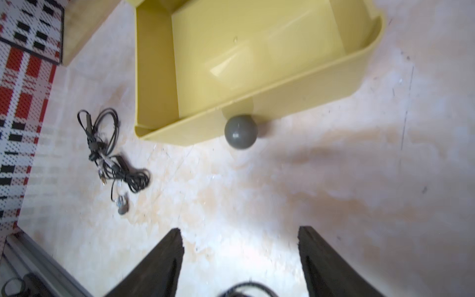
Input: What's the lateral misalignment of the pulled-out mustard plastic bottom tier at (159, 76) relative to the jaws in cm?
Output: 9.7 cm left.
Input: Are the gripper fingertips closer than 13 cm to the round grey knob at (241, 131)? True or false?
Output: True.
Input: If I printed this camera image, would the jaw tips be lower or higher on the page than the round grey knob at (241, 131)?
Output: Lower.
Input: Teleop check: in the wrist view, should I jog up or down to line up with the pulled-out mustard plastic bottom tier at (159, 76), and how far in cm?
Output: 6.8 cm up.
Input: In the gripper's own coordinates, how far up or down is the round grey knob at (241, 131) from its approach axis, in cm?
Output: 3.9 cm up.
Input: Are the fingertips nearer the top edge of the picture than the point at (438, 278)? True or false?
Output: True.
